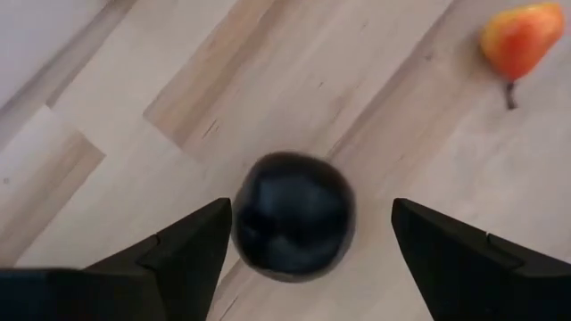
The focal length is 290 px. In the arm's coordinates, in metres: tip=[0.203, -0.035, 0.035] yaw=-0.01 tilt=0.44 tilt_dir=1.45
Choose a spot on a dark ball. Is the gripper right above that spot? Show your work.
Dark ball: pixel (293, 214)
Spot straight below the gripper: (311, 211)
Error right in the image ~ -0.007 m
Error up in the image ~ -0.001 m
Image right, in the arm's axes = (cos(yaw), sin(yaw)) = (cos(-0.01), sin(-0.01)) = (1.000, -0.010)
Image up, in the arm's axes = (-sin(yaw), cos(yaw)) = (0.010, 1.000)
Move = error right * image right + error up * image up = -0.007 * (1.000, -0.010) + (-0.001) * (0.010, 1.000) = (-0.007, -0.001) m
Target = tip + move = (0.203, -0.035) + (-0.007, -0.001) = (0.196, -0.036) m
Distance to move = sqrt((-0.007)**2 + (-0.001)**2) = 0.007 m
Lined up (within 0.02 m)? 0.007 < 0.02, so yes
